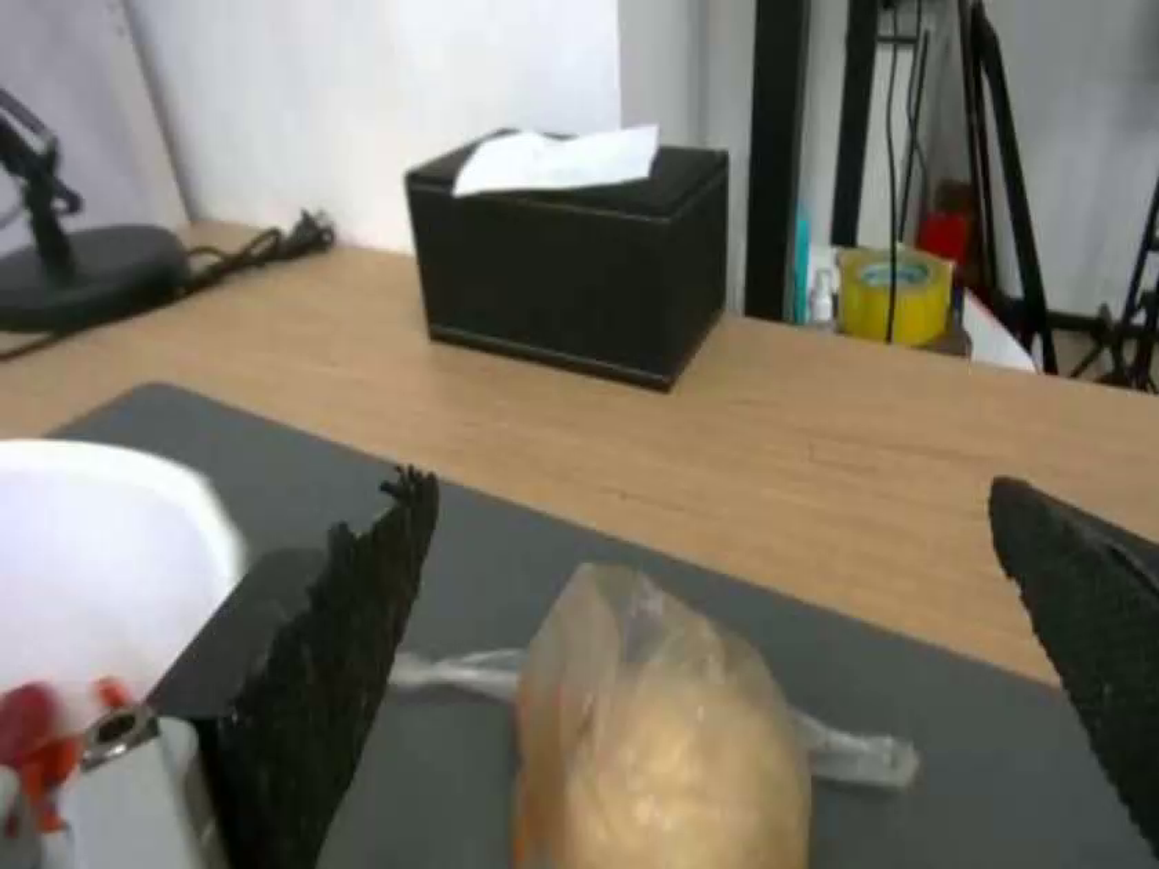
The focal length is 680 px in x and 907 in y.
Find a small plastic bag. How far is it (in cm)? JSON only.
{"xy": [664, 746], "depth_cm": 18.7}
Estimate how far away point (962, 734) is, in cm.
25.0
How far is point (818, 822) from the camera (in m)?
0.227
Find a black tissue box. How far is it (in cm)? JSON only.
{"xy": [600, 280], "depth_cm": 41.4}
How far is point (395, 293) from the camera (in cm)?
51.4
